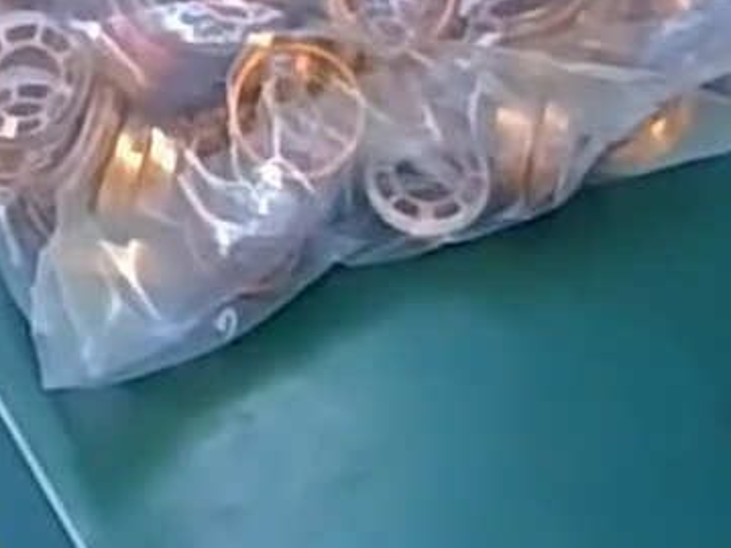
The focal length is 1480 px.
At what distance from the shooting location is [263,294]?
0.464m

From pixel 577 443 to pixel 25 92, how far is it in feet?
0.669

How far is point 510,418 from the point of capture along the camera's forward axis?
46.6 cm

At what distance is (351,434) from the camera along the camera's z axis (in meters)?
0.474

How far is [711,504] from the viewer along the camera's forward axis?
437mm

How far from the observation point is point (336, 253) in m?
0.482

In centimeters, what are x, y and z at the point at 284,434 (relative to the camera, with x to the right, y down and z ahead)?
(-2.6, 5.1, 47.4)

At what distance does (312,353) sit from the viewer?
0.480 meters

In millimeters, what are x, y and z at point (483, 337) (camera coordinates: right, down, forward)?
(38, 20, 475)

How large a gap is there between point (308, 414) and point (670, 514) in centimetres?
11.8

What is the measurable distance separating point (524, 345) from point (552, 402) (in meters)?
0.021

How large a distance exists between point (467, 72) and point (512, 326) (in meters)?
0.083

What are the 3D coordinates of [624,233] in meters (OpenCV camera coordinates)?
(0.086, -0.014, 0.492)

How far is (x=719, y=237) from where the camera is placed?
0.487 meters

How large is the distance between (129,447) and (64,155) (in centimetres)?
9.3

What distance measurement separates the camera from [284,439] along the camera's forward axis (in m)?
0.474

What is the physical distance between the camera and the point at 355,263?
481 mm

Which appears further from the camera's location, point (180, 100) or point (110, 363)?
point (180, 100)

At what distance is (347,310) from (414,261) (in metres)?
0.027
